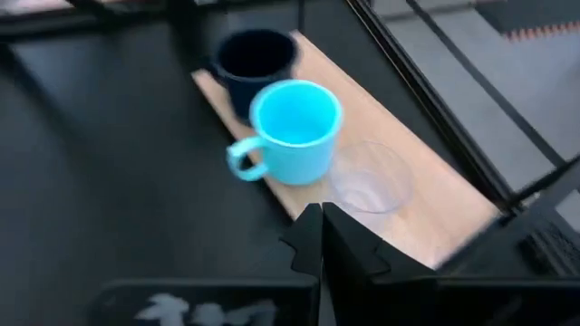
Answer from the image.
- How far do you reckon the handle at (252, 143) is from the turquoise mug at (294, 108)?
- That's roughly 0.072 meters.
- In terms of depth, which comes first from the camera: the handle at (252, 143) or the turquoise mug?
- That's the handle.
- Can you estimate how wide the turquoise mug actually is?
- roughly 0.081 meters
